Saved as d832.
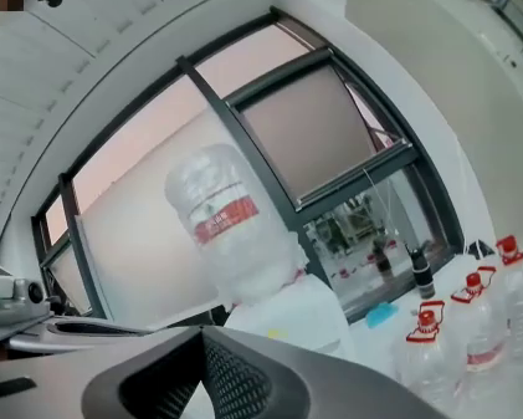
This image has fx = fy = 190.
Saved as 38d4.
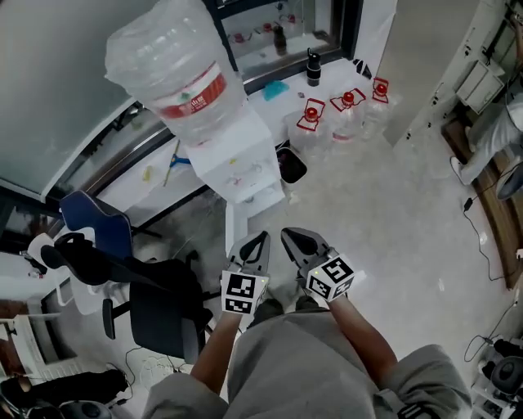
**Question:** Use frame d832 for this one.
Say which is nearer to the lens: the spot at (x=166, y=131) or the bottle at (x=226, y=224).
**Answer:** bottle at (x=226, y=224)

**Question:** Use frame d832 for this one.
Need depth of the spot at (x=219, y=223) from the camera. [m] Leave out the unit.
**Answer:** 0.460

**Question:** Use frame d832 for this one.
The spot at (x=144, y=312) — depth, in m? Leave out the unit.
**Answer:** 1.100

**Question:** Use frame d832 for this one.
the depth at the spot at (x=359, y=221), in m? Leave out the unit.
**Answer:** 1.292

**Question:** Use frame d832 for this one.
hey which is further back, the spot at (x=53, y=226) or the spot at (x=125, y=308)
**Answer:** spot at (x=53, y=226)

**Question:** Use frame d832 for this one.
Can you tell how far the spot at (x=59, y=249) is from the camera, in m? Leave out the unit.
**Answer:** 1.181

